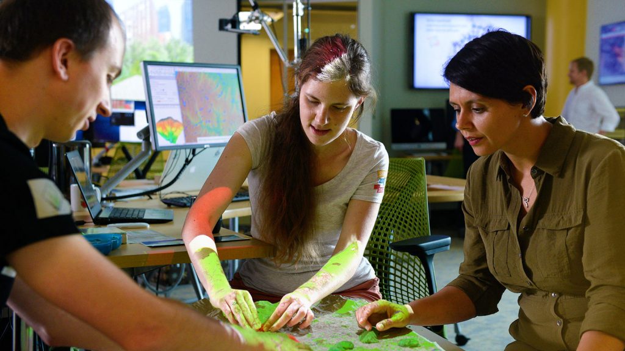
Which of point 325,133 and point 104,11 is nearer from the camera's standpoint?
point 104,11

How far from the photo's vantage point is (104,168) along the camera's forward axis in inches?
171

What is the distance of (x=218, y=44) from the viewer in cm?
647

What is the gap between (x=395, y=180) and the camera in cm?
219

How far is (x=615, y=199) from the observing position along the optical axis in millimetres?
1170

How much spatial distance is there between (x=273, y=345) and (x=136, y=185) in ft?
8.30

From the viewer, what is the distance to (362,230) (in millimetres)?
1705

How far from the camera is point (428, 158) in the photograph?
6.14 meters

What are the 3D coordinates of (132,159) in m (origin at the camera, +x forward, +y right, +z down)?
(2.52, -0.76, -0.07)

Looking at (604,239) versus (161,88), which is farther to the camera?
(161,88)

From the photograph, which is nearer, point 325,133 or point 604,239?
point 604,239

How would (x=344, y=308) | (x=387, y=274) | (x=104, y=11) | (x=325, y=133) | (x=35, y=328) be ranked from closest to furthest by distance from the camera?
(x=104, y=11)
(x=35, y=328)
(x=344, y=308)
(x=325, y=133)
(x=387, y=274)

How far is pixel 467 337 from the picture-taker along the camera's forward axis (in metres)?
3.08

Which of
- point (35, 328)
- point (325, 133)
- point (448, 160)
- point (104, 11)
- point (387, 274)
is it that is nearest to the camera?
point (104, 11)

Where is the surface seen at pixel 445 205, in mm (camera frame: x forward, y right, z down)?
(6648, 1475, 336)

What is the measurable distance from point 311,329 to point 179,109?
147 centimetres

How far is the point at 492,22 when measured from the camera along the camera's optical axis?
6.70m

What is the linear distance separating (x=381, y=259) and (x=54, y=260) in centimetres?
157

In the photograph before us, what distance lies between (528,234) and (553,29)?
6.22 m

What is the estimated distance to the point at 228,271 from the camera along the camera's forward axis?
3.24m

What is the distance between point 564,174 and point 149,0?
644 cm

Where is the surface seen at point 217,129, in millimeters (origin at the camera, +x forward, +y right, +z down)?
(2627, -417, -202)

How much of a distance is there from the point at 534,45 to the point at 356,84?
53 centimetres
